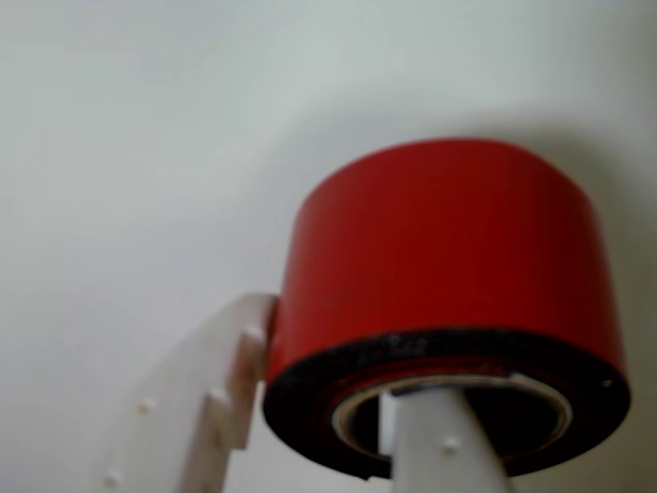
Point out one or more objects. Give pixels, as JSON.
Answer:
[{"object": "red roll", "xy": [447, 247]}]

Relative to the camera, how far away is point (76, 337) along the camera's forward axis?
0.182 metres
